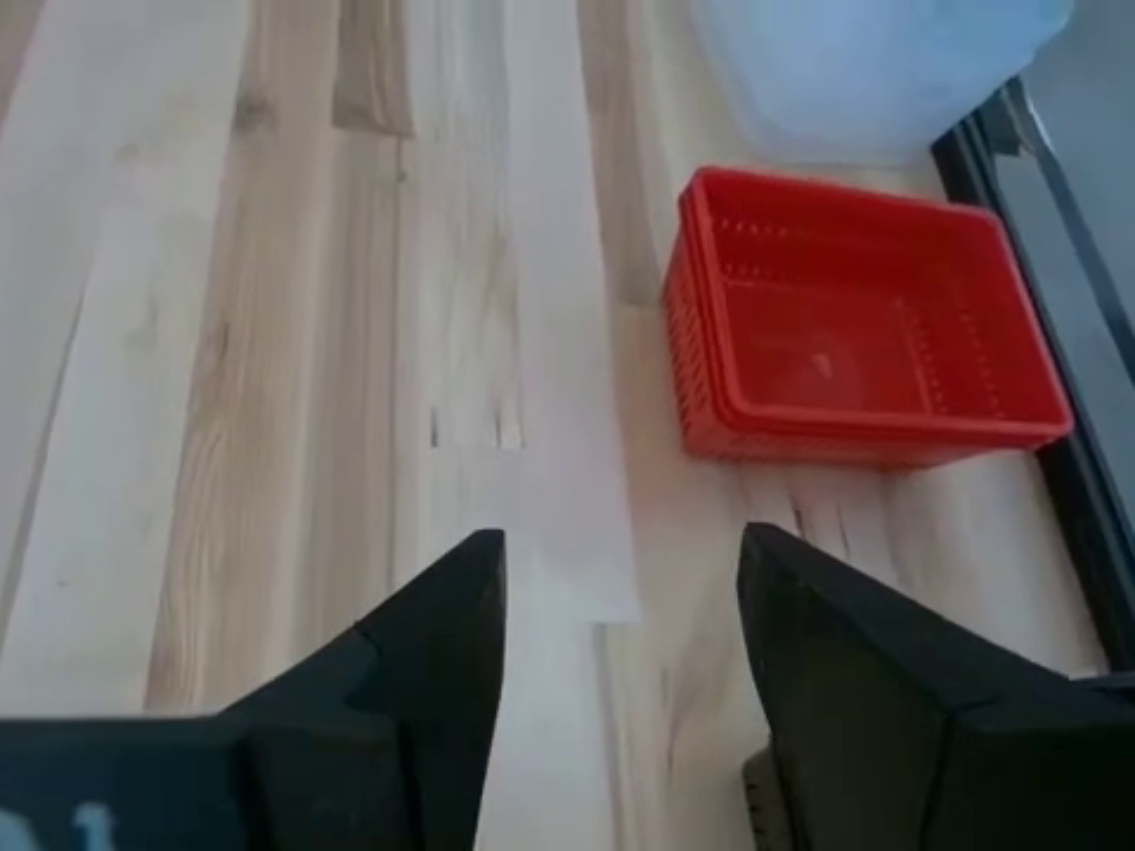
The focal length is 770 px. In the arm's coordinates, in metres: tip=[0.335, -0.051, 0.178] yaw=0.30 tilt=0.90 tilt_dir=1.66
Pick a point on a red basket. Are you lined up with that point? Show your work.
Red basket: at (859, 320)
Where the gripper would land, going straight down: (445, 744)
Error right in the image ~ 0.190 m
Error up in the image ~ 0.200 m
Image right, in the arm's axes = (cos(yaw), sin(yaw)) = (cos(0.30), sin(0.30)) = (0.955, 0.296)
Image up, in the arm's axes = (-sin(yaw), cos(yaw)) = (-0.296, 0.955)
Move = error right * image right + error up * image up = 0.190 * (0.955, 0.296) + 0.200 * (-0.296, 0.955) = (0.122, 0.247) m
New position = tip + move = (0.335, -0.051) + (0.122, 0.247) = (0.457, 0.196) m
Distance to move = sqrt(0.122**2 + 0.247**2) = 0.275 m
Lined up (within 0.02 m)? 0.275 >= 0.02, so no
